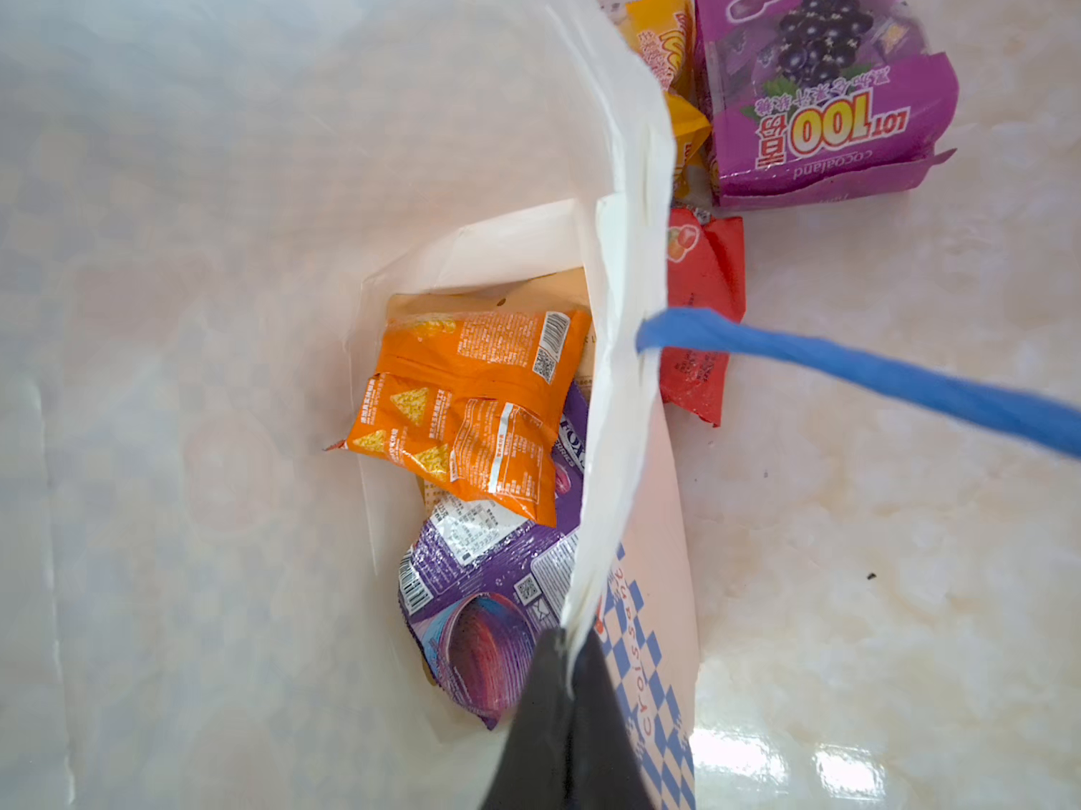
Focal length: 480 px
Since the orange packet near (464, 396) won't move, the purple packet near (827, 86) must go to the left in the image to meet it.
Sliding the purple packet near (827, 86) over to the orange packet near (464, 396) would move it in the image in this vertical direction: down.
